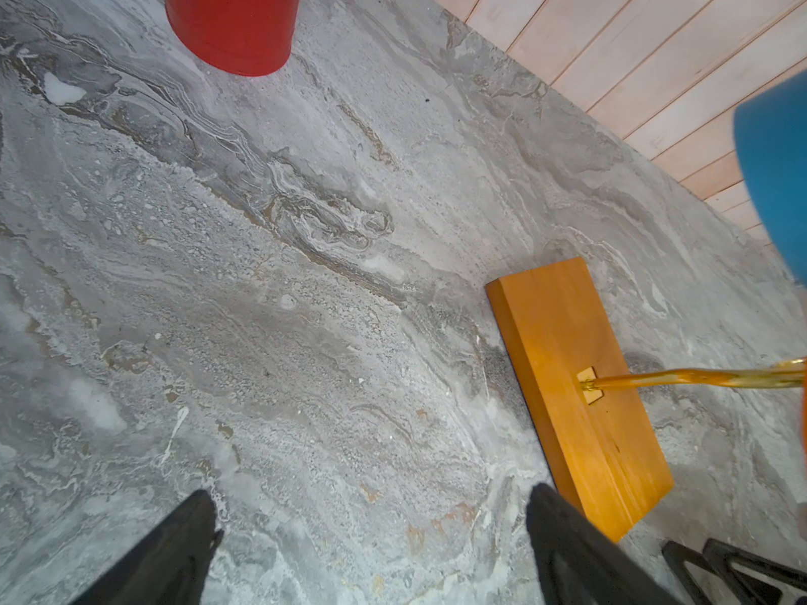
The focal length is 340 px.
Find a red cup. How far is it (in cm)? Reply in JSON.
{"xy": [236, 34], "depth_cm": 23.1}
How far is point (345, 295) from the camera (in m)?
0.25
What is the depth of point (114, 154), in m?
0.21
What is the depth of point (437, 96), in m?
0.34
